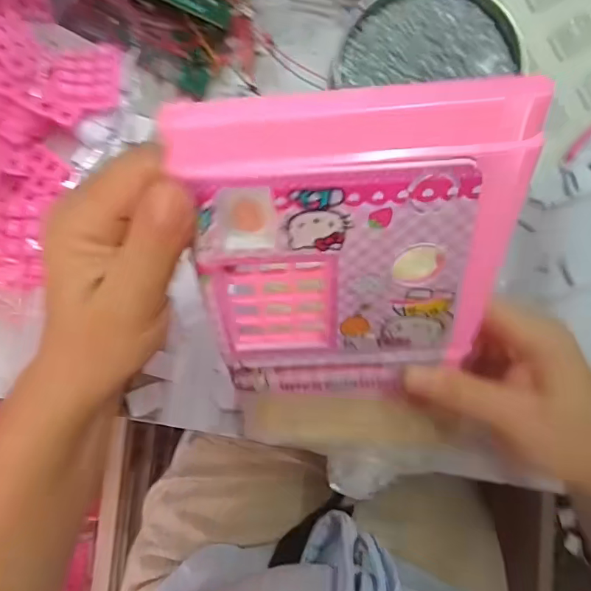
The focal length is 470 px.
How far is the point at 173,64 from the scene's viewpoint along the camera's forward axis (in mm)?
374

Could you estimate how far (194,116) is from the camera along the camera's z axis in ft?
0.51

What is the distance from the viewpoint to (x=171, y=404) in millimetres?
364

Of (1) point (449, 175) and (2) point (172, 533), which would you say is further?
(2) point (172, 533)

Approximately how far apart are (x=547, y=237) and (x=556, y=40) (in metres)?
0.16

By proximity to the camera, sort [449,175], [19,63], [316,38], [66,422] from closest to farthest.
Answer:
1. [449,175]
2. [66,422]
3. [19,63]
4. [316,38]

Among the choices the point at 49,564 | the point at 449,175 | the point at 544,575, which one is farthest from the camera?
the point at 544,575

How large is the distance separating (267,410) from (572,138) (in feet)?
1.02

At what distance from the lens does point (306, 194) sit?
0.17 m

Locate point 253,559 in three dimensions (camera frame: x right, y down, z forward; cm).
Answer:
(-3.4, 21.7, 36.8)

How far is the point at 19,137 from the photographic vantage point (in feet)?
1.13

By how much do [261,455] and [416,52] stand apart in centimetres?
36.0

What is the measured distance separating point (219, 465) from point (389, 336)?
265 millimetres

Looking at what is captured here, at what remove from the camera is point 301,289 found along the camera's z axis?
0.693 feet

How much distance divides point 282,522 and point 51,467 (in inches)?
9.17

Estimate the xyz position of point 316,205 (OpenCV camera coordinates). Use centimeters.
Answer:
(0.7, -3.2, 17.1)

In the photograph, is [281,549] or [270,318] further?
[281,549]

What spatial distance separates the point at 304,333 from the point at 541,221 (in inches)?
9.44

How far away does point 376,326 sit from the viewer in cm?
22.0

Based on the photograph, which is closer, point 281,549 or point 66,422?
point 66,422

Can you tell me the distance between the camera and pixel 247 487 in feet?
1.36

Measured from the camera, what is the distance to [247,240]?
0.603 feet

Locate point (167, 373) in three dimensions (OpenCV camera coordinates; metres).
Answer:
(-0.102, 0.063, 0.366)
